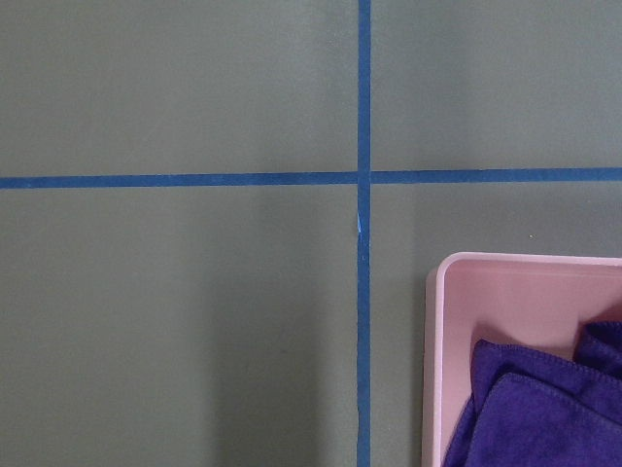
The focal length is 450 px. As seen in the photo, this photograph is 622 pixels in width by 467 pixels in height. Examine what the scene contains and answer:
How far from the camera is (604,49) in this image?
344 mm

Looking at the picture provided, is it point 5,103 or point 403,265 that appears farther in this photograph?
point 5,103

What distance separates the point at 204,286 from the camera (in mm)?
368

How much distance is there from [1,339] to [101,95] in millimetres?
226

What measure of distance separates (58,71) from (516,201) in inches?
15.70

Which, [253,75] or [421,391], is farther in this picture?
[253,75]

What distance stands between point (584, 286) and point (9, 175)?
18.89 inches

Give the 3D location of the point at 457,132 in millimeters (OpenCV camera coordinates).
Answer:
(114, -78, 353)

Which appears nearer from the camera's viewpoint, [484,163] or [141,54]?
[484,163]

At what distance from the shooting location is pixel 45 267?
38.4 centimetres

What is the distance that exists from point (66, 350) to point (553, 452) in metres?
0.388

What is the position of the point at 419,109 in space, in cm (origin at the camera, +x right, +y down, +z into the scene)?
(8.5, -9.7, 35.7)

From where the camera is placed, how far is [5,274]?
387 mm

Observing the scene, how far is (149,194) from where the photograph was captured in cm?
37.7

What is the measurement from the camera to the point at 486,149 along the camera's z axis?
1.148ft

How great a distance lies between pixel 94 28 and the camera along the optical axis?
39.0 centimetres

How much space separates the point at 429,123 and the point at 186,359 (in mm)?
273

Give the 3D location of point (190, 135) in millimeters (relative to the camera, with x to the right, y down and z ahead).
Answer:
(-102, -80, 376)

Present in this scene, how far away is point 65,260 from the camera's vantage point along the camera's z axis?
38.2 centimetres

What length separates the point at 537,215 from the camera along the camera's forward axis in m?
0.343

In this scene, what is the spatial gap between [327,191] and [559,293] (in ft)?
0.629
